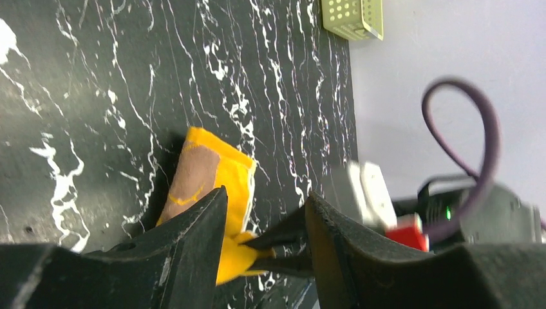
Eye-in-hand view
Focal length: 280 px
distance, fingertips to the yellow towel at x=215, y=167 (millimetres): 142
